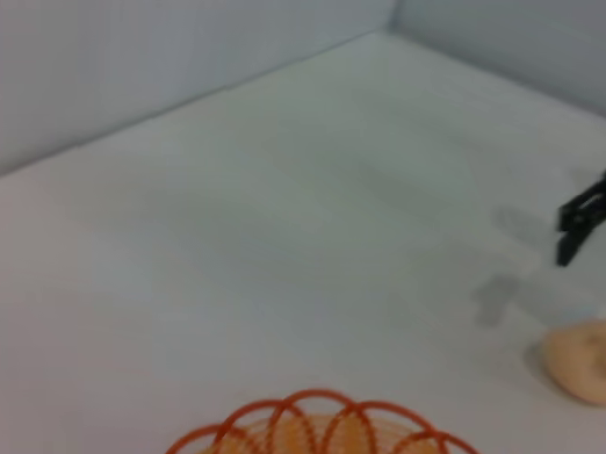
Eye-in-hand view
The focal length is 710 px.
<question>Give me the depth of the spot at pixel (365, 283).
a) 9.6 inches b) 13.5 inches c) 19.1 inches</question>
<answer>c</answer>
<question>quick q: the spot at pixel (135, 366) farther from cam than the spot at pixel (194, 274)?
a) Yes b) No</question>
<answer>b</answer>
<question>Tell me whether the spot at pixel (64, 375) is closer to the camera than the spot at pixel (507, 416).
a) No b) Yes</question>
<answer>b</answer>
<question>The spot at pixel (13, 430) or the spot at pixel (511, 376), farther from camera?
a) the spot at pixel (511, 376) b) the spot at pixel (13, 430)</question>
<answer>a</answer>
